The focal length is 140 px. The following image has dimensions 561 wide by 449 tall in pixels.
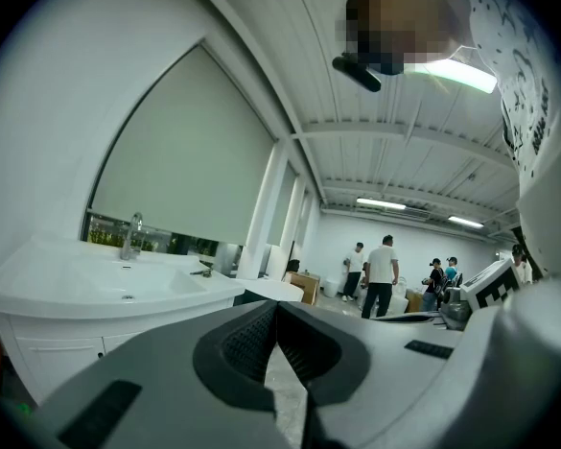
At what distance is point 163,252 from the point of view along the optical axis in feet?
3.681

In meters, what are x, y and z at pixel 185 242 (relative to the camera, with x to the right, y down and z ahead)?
(-0.794, 0.144, 1.077)

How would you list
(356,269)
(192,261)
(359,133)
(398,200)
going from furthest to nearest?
(356,269), (398,200), (359,133), (192,261)

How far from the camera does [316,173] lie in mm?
2920

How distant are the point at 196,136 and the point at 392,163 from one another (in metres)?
3.016

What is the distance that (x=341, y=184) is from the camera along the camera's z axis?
3.313m

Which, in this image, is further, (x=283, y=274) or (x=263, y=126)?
(x=283, y=274)

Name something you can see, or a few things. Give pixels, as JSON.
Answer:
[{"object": "sink", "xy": [100, 280]}, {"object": "faucet", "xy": [130, 239]}]

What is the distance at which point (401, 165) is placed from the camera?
2077 mm

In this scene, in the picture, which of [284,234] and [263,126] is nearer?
[263,126]

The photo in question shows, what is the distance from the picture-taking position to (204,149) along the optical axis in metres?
1.059

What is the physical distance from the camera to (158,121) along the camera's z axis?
0.677 m

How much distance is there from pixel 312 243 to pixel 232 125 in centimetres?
358.7

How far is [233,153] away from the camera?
4.442 feet

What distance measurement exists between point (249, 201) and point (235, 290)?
121.1 centimetres

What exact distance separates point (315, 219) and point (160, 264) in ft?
12.388

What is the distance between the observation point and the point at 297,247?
3.405 meters

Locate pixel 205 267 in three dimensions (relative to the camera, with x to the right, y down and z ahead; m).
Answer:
(-0.506, 0.288, 0.892)
